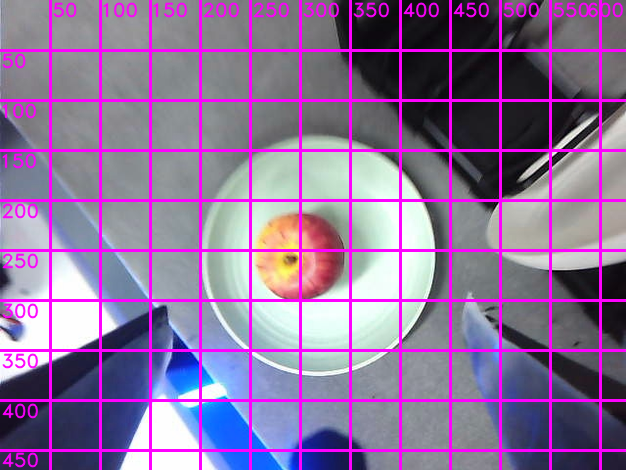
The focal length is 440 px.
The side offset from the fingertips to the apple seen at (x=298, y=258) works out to 1.6 cm left.
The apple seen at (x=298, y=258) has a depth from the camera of 33.3 cm.
